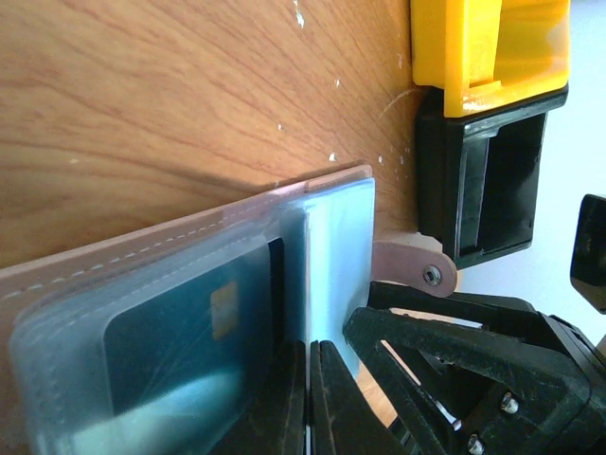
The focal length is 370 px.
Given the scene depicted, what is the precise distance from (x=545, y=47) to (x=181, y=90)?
0.237 metres

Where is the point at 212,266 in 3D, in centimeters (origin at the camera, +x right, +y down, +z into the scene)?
(-1.9, 0.8, 8.0)

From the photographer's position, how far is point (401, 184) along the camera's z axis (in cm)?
23.3

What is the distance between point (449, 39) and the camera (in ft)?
0.582

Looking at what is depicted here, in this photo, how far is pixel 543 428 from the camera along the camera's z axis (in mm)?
119

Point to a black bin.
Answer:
[487,180]

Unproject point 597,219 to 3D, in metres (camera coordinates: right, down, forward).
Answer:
(0.124, -0.004, 0.152)

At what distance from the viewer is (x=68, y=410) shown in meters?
0.053

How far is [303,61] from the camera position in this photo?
115 mm

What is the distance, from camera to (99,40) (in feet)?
0.198

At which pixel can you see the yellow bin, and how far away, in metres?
(492, 48), 0.182 metres

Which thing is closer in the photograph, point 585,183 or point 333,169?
point 333,169

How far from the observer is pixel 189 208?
8.3 cm

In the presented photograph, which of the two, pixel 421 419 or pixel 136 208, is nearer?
pixel 136 208

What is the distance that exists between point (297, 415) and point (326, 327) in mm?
80

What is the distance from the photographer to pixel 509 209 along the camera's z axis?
29.9 cm

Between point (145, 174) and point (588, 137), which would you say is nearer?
point (145, 174)

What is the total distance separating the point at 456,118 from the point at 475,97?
0.015 metres
